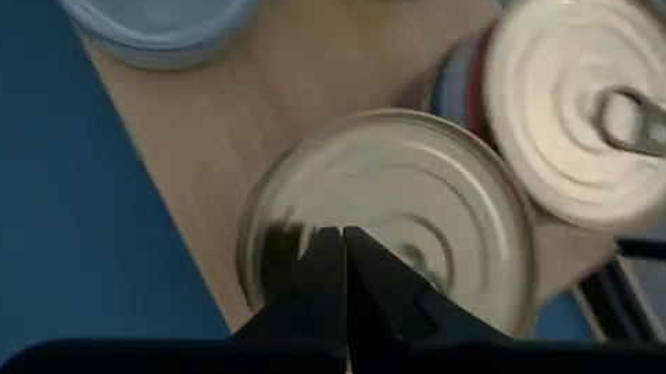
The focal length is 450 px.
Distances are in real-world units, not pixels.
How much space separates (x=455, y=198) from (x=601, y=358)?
9.9cm

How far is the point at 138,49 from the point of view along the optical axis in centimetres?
15.9

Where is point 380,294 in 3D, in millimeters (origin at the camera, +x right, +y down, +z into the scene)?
(7, 17, 73)

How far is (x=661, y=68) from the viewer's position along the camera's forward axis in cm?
16.1

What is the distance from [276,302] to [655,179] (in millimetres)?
147

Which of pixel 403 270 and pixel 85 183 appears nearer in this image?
pixel 403 270

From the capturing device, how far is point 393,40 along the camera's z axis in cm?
22.3

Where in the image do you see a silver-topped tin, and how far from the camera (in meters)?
(404, 216), 0.129 meters

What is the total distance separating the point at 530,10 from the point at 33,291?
24.3cm

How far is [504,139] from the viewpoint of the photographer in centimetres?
14.1

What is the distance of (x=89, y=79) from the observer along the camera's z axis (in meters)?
0.222

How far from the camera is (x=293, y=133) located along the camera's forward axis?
206mm

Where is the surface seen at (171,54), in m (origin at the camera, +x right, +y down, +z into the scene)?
(-0.062, -0.051, 0.166)

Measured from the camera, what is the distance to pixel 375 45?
22.0 centimetres

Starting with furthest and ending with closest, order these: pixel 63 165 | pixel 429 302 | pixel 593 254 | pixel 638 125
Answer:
pixel 593 254, pixel 63 165, pixel 638 125, pixel 429 302

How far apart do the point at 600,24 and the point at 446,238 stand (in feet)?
0.302

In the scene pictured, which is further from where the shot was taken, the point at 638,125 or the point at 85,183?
the point at 85,183

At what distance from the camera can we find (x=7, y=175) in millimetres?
208
